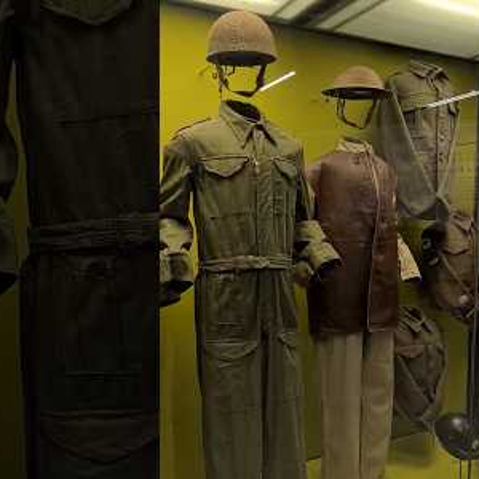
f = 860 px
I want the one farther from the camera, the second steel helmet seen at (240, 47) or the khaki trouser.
The khaki trouser sits farther back.
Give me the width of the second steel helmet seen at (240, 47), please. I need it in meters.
I'd say 0.23 metres.
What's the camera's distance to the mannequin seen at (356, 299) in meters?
I'd say 3.43 metres.
